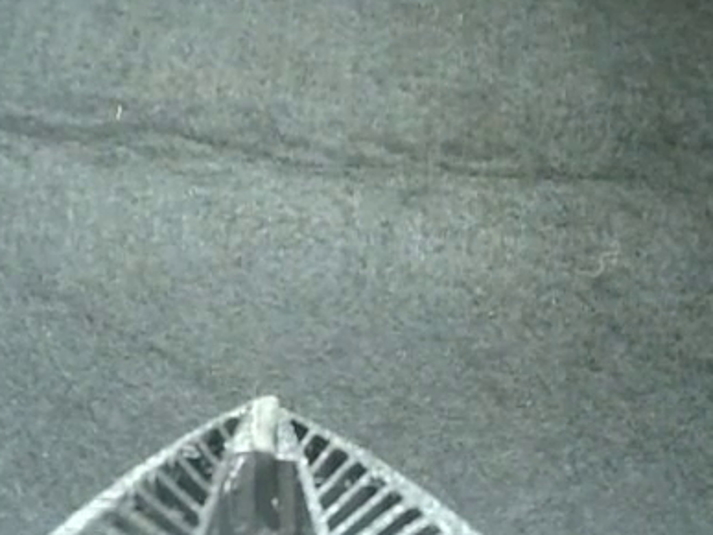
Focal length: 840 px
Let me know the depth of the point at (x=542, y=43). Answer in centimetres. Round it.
21 cm.
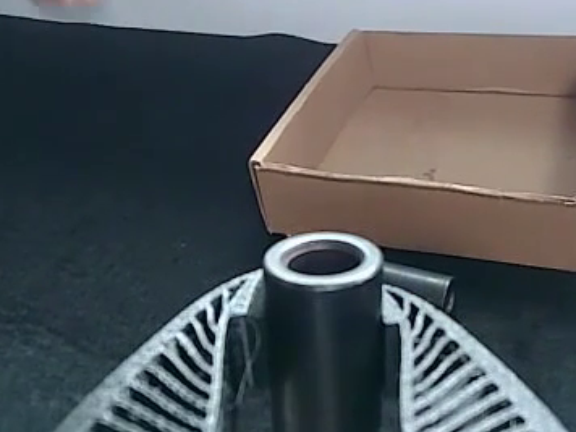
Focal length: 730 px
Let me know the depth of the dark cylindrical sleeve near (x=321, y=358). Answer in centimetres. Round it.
12 cm.
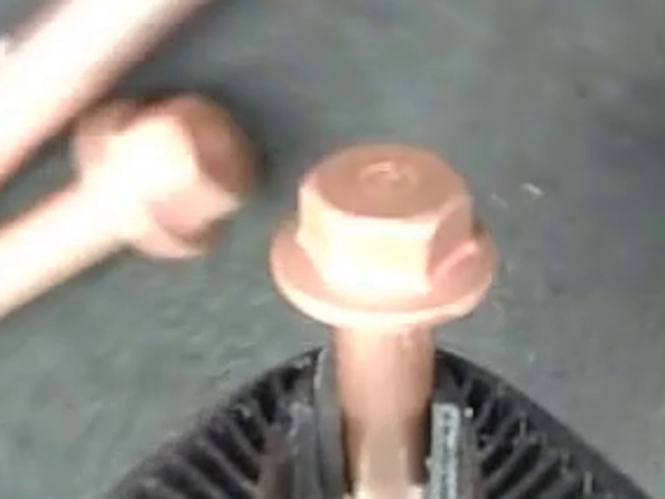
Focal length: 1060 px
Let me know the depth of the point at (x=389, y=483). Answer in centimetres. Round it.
13 cm.
